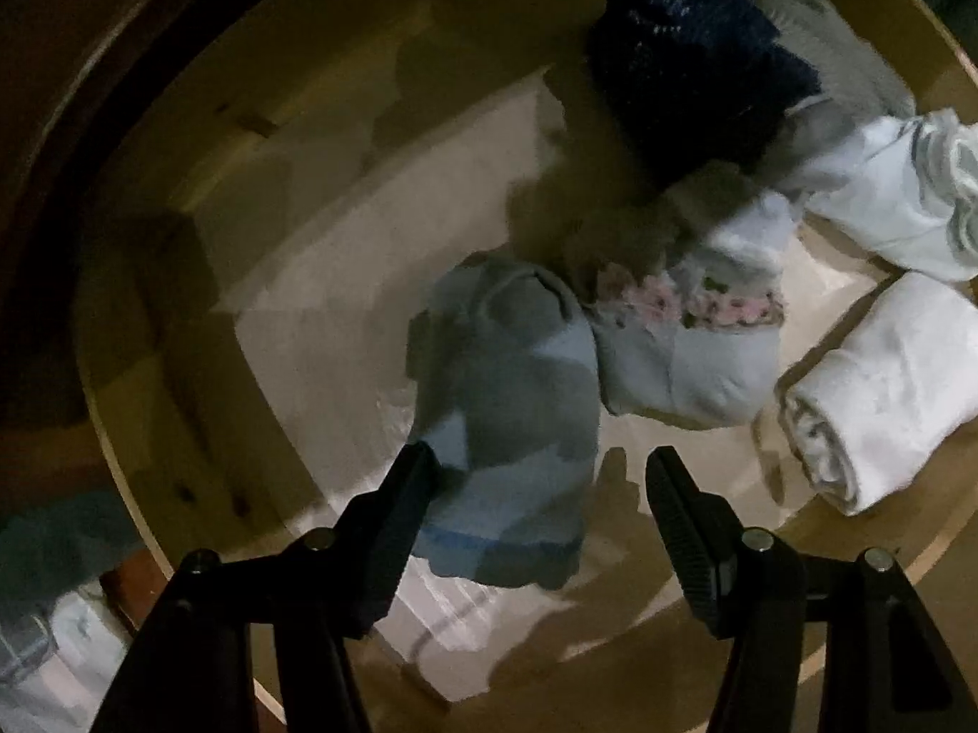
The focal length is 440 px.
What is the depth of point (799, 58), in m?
0.117
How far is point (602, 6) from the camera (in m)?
0.162
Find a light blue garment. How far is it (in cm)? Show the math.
Pixel: (502, 352)
Opposite edges: (415, 421), (598, 421)
Size in pixels = 598 - 415 = 183 px
True size: about 5.3 cm
Distance from the camera = focal length * true size / size in pixels = 440 * 5.3 / 183 = 12.7 cm
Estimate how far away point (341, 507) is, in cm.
16.2
